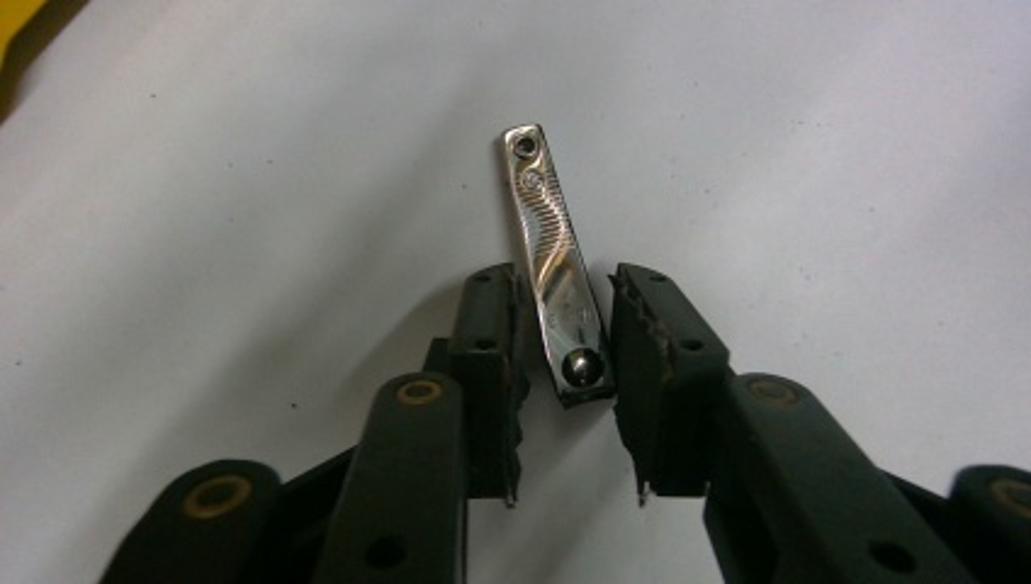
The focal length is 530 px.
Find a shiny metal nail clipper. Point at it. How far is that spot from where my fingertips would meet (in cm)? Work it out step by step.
Where the fingertips would meet: pixel (560, 327), depth ≈ 11.4 cm
Shiny metal nail clipper: pixel (553, 261), depth ≈ 9.6 cm
Ahead = object depth - fingertip depth = 9.6 - 11.4 = -1.8 cm
Right of the fingertips ≈ -0.3 cm
Down from the fingertips ≈ -1.3 cm
Distance = √(ahead² + right² + down²) = √((-1.8)² + (-0.3)² + (-1.3)²) = 2.2 cm
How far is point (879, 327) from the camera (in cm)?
11.0
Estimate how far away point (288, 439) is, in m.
0.109
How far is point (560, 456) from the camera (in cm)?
10.8
